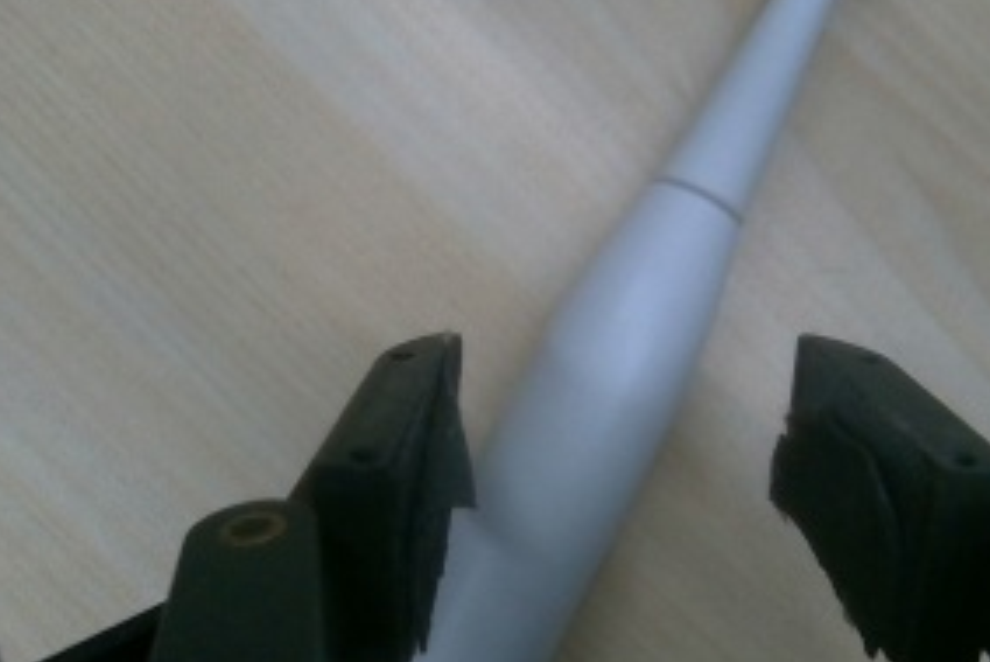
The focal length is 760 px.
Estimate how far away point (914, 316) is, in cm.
13.8
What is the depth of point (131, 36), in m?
0.134
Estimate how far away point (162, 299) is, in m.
0.133
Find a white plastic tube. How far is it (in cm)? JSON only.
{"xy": [585, 425], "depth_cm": 12.4}
